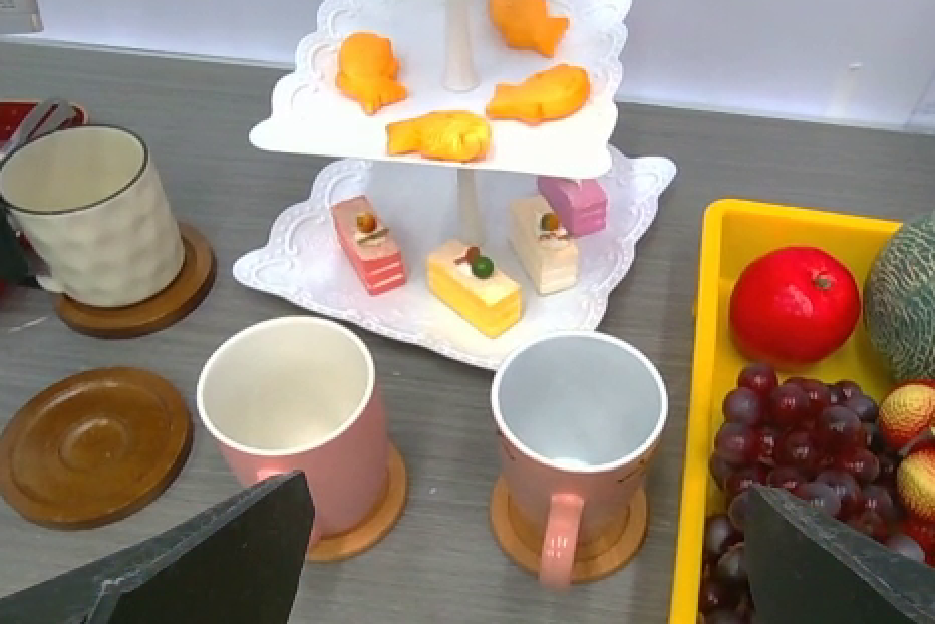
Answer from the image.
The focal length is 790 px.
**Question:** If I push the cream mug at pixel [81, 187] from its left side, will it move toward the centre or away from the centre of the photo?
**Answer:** toward the centre

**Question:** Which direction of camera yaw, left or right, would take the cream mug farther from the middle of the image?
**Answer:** right

